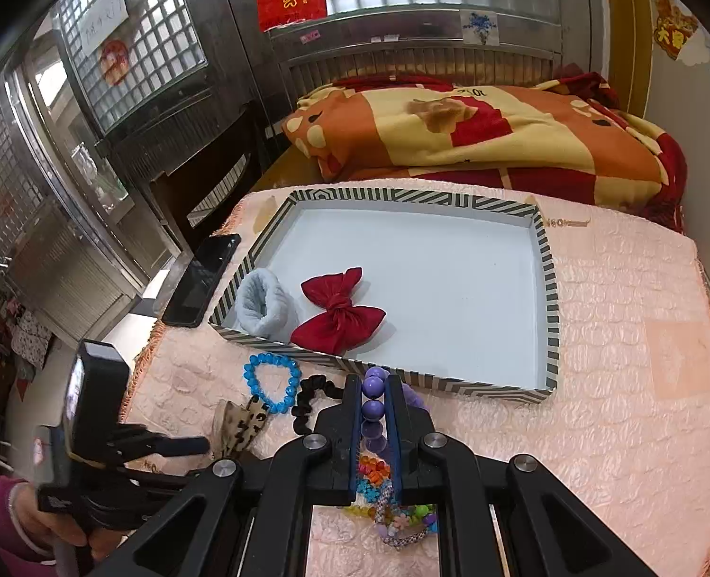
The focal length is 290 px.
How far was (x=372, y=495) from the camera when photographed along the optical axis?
0.178 m

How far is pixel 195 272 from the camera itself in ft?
1.245

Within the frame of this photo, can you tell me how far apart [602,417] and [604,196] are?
1.006 feet

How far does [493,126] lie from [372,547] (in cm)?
47.4

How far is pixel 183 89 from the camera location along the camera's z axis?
579mm

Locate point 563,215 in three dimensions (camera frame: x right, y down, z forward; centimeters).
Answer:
(26.9, -10.1, 30.3)

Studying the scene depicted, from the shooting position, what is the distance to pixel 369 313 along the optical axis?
25.7cm

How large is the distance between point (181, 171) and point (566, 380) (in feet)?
2.015

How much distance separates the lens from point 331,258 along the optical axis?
34.2 centimetres

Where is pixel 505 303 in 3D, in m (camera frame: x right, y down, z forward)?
(0.147, 0.013, 0.259)

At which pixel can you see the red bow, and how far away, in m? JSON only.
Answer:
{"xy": [340, 312], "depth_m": 0.268}

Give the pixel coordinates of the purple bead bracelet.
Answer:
[374, 387]

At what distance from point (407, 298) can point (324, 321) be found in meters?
0.085

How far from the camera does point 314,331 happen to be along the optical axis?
0.823 feet

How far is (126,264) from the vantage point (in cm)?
156.6

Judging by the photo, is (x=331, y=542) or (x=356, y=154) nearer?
(x=331, y=542)

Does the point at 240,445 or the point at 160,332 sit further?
the point at 160,332

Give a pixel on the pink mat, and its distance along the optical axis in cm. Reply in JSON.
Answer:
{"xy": [601, 352], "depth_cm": 20.4}

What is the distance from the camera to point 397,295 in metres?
0.290

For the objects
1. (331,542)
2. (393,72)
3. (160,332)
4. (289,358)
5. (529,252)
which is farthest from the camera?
(393,72)

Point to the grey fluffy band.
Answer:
(264, 310)
